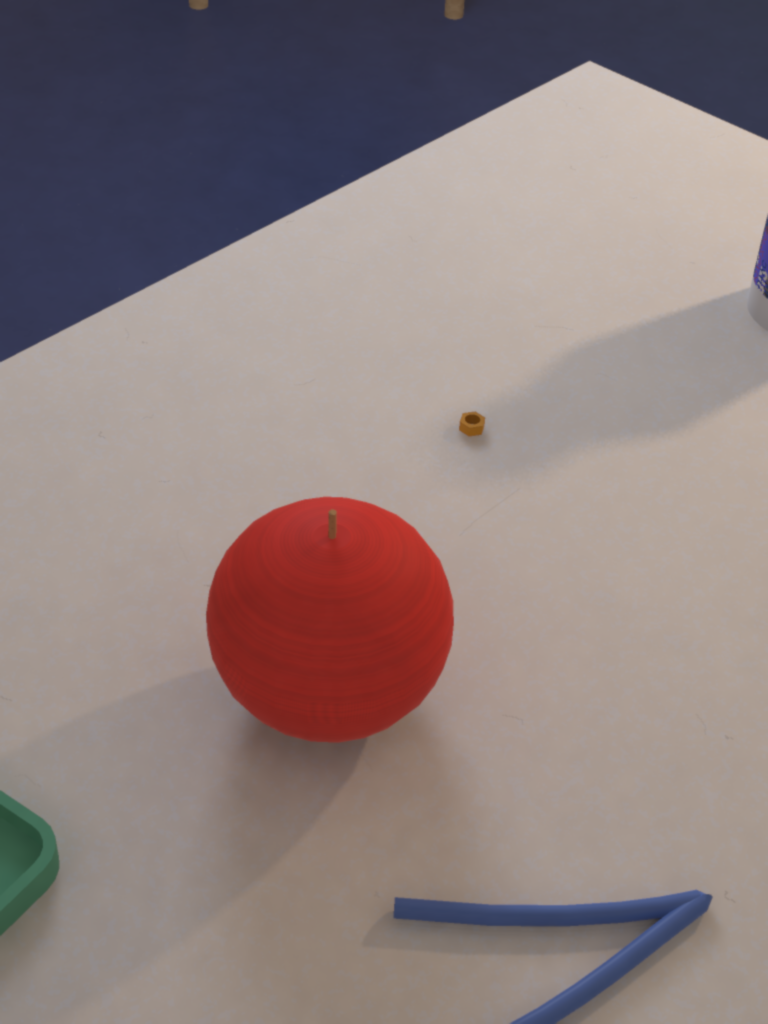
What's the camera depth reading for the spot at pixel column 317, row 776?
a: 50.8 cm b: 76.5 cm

a

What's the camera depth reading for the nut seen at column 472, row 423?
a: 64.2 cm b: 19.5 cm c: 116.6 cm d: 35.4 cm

a

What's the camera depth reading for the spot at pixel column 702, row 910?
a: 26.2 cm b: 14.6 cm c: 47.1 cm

c

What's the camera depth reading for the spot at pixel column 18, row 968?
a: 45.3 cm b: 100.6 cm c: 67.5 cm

a

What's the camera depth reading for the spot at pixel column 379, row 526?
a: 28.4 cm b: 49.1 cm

b

